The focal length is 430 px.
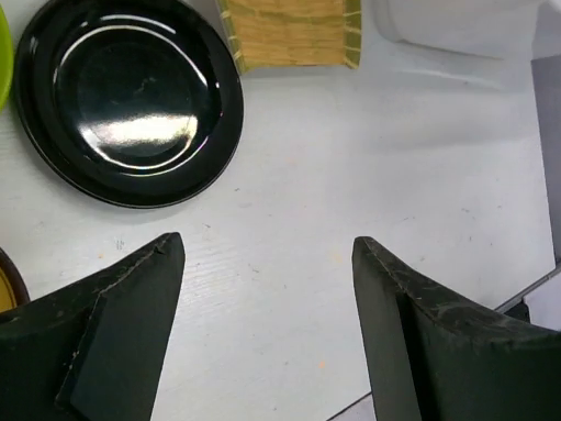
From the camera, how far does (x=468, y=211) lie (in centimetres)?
53.7

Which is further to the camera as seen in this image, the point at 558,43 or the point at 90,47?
the point at 558,43

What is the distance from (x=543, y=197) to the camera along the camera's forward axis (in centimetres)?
66.5

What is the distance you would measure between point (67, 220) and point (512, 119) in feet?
1.937

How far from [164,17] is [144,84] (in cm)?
4.8

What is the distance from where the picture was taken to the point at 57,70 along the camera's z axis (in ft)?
0.845

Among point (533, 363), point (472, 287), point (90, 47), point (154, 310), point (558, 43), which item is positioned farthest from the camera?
point (472, 287)

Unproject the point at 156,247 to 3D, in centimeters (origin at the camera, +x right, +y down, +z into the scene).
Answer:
(-3.6, 1.1, 12.6)

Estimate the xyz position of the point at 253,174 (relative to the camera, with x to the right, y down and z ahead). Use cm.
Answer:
(-2.2, -3.0, 35.3)

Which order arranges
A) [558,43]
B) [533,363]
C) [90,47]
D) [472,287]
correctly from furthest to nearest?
[472,287], [558,43], [90,47], [533,363]

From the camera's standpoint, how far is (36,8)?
26.0 cm

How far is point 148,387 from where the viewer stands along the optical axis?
11.5cm

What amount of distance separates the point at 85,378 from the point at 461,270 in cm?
51.8

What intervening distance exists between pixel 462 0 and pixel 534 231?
1.395 feet

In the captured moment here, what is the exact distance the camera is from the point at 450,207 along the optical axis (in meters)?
0.515

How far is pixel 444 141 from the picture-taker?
0.508 meters

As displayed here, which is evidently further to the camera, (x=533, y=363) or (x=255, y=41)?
(x=255, y=41)

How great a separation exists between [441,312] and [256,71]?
30.9 centimetres

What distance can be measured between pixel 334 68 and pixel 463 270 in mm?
299

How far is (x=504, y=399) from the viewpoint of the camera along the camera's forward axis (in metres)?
0.054

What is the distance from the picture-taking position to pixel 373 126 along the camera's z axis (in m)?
0.437

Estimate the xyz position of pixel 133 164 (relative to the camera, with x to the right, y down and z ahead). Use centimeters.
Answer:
(-9.9, -3.1, 28.8)

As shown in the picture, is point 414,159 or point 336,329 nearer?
point 336,329
